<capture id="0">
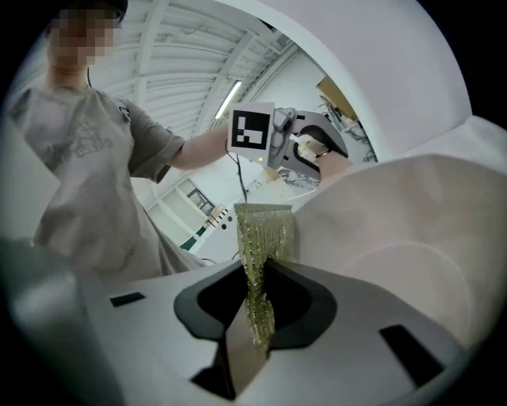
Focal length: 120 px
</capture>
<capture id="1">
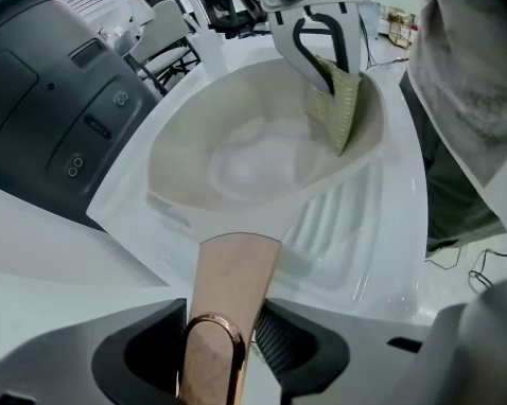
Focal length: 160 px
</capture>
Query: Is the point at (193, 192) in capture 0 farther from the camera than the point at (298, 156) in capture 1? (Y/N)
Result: Y.
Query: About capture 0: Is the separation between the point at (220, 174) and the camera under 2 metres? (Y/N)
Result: N.
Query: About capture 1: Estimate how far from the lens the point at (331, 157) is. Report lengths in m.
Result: 0.22 metres.
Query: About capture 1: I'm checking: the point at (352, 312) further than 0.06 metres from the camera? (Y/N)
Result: Y.
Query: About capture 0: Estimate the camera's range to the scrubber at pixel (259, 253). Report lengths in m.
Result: 0.09 metres.
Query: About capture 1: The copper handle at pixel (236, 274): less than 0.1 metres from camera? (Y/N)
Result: Y.
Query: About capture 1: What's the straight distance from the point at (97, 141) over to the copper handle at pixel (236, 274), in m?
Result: 0.45 metres.
